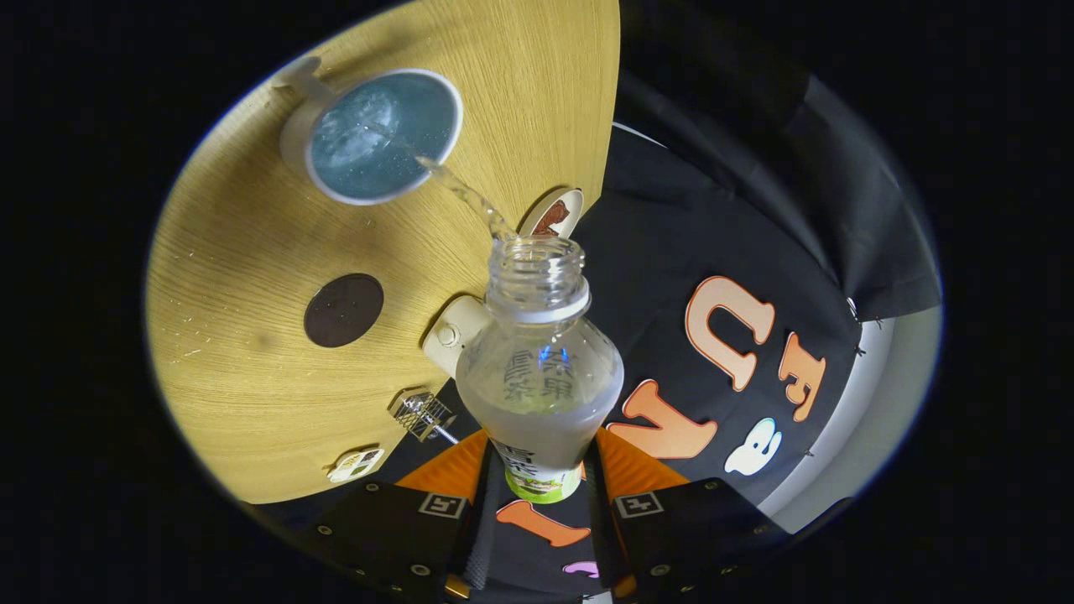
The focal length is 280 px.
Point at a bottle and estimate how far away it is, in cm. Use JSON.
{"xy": [539, 372], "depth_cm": 8.1}
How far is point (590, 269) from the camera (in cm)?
70.0
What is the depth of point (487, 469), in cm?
9.7
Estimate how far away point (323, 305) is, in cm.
23.4
